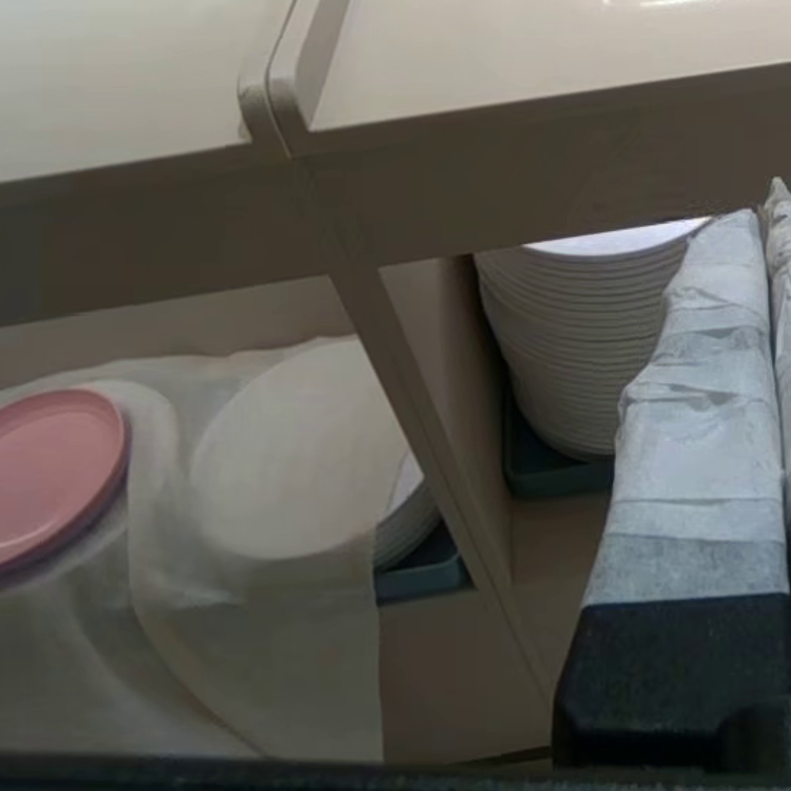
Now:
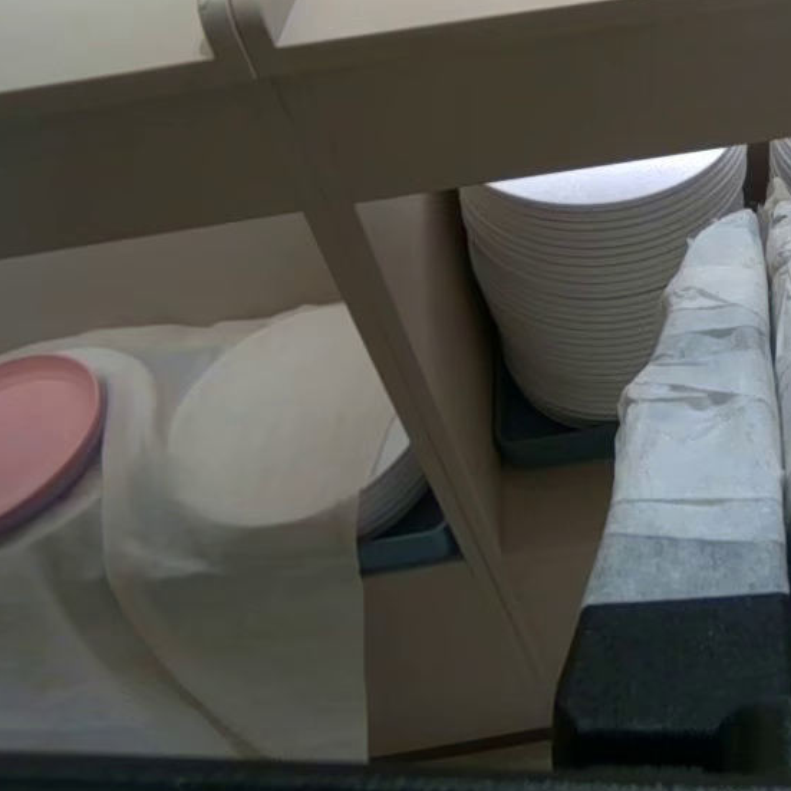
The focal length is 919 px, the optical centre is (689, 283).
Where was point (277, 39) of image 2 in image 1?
[311, 123]
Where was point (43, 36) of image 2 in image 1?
[89, 115]
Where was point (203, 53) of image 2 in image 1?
[240, 137]
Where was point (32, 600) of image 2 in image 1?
[61, 629]
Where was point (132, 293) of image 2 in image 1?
[152, 326]
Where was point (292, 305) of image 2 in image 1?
[307, 336]
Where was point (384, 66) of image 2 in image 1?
[409, 147]
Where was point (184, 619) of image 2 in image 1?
[206, 647]
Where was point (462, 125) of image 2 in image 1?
[482, 198]
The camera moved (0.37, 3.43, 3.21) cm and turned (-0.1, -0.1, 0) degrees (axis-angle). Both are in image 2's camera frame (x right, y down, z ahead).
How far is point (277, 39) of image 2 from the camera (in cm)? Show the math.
Match in image 1: (311, 123)
Lens distortion: small
With the camera's turn undone = (311, 123) rotated by (0.1, 0.1, 0) degrees = (313, 121)
Parallax in y = 121 - 39 = 82 px
Pixels from centre = 121 - 283 = -162 px
Depth = (focal length * move down - pixels from centre * move ahead) / parallax = (919 * 3.43 - (-162) * 3.21) / 82 = (3152.17 - (-520.02)) / 82 = 3672.19 / 82 = 44.8 cm
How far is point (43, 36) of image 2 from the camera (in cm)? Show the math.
Match in image 1: (89, 115)
Lens distortion: too large to triangulate
Depth by eye: about 46.7 cm
